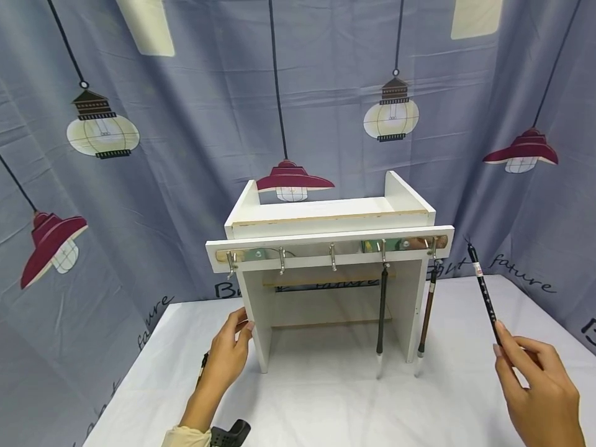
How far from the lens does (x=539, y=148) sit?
2.194ft

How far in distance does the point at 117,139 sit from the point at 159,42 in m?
0.220

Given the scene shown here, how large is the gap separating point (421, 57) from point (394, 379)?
2.371 feet

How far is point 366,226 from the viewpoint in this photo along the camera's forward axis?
1.472 ft

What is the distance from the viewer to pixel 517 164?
69.4 cm

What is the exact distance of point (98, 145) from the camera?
2.014 feet

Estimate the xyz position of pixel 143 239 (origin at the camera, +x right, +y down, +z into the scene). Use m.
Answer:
(-0.372, 0.042, 0.737)

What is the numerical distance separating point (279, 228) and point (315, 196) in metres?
0.285

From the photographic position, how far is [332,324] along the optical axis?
732 millimetres

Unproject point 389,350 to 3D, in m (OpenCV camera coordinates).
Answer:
(0.215, 0.330, 0.678)

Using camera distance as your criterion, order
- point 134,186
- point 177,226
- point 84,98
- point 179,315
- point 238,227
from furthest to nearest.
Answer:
1. point 179,315
2. point 177,226
3. point 134,186
4. point 84,98
5. point 238,227

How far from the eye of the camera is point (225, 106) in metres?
0.612

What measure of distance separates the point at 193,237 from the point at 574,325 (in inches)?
36.81

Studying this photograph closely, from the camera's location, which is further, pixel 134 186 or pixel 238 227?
pixel 134 186

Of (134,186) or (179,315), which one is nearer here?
(134,186)

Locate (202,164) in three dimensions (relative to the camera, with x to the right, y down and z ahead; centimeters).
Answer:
(-21.2, -14.6, 67.0)

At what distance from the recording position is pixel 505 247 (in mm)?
823

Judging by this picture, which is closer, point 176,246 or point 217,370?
point 217,370

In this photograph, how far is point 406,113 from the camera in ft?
2.029

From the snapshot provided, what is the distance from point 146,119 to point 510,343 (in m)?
0.738

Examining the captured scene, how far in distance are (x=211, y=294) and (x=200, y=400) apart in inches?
18.55

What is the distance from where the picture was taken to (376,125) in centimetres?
62.5

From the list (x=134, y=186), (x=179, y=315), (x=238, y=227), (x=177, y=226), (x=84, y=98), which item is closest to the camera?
(x=238, y=227)
